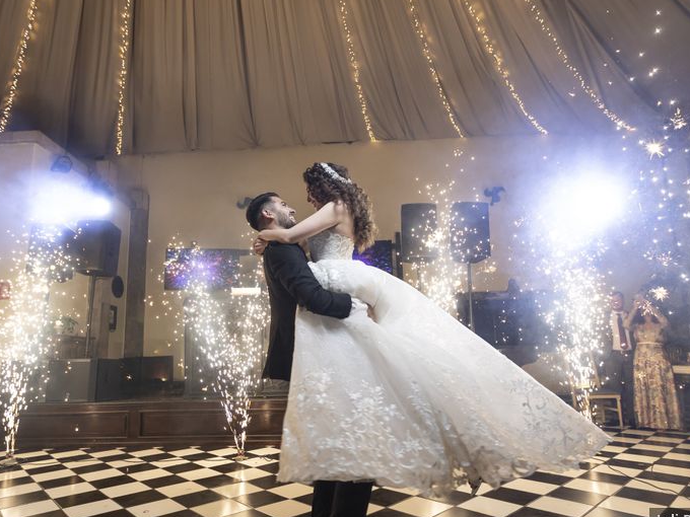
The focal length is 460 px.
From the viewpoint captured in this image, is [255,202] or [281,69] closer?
[255,202]

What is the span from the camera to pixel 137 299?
19.9 feet

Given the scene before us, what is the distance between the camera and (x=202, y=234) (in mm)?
6286

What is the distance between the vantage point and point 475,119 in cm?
583

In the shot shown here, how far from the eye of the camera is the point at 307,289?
1313 mm

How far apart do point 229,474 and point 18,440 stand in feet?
7.73

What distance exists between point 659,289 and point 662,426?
1.74 m

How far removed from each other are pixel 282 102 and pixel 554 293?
12.6 ft

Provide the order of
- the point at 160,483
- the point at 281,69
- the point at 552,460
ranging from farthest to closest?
the point at 281,69 → the point at 160,483 → the point at 552,460

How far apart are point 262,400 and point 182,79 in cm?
351

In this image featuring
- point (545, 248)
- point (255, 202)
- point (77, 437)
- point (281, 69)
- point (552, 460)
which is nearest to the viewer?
point (552, 460)

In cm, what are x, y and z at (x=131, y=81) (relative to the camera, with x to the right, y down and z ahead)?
(-234, -194, 493)

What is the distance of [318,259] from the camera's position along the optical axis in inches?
63.5

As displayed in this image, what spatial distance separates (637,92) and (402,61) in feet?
7.67

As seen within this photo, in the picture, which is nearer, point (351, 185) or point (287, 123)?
point (351, 185)

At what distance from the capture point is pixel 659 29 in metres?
3.92

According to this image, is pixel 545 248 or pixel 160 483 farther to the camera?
pixel 545 248

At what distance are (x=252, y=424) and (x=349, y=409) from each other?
10.4ft

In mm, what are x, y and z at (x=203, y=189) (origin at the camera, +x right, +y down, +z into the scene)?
(-2006, -983, 6435)

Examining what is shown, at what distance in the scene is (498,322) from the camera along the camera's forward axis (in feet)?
17.7

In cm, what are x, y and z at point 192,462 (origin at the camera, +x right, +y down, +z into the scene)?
(-115, 154, 345)

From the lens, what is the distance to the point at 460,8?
4279 mm

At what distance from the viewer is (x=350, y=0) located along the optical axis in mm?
4300
